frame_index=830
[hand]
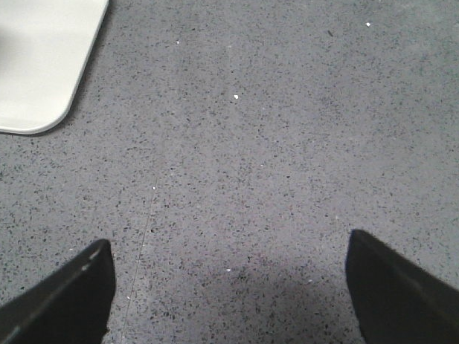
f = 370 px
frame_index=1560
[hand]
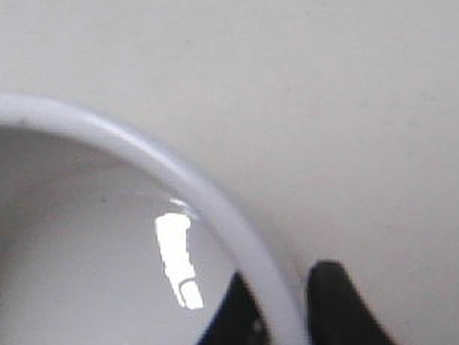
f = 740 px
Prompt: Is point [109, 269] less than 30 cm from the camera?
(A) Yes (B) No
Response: (A) Yes

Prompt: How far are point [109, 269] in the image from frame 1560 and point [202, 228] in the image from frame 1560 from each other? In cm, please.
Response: 2.3 cm

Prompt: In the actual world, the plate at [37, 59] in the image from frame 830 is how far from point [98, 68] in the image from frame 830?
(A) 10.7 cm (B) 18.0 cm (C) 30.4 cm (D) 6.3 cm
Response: (D) 6.3 cm

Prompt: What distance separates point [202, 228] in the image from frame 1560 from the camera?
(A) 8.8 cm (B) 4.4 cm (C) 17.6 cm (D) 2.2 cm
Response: (C) 17.6 cm

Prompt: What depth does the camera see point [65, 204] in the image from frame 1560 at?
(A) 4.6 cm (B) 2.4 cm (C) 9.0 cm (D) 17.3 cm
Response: (D) 17.3 cm

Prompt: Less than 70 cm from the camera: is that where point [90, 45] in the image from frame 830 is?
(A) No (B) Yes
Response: (B) Yes

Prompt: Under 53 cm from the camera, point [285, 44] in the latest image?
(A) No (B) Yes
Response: (B) Yes

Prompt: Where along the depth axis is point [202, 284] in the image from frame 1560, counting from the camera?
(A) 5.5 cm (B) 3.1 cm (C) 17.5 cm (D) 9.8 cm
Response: (C) 17.5 cm

